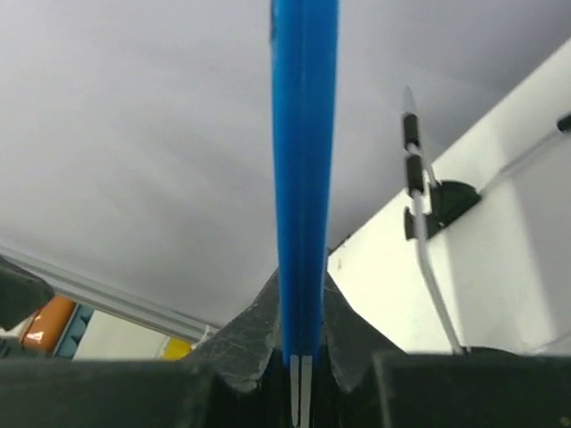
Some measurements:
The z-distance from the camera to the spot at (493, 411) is 3.1 centimeters.
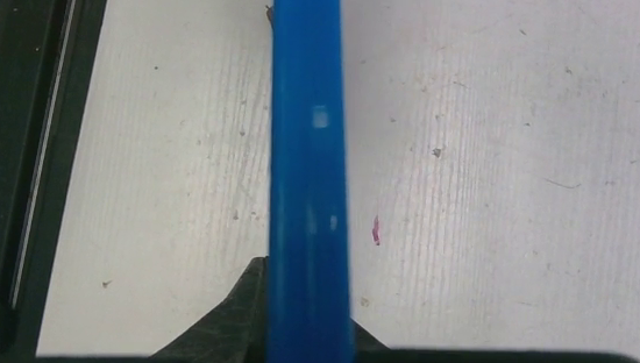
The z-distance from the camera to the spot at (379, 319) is 28.1 centimeters.
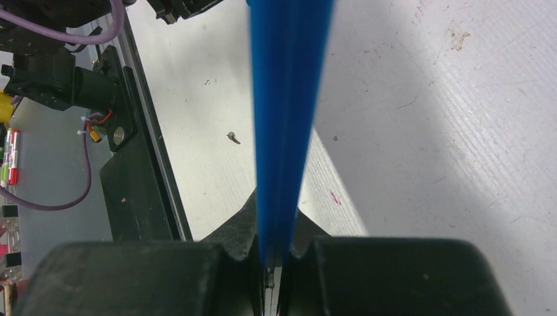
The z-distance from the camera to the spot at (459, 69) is 22.7 centimeters.
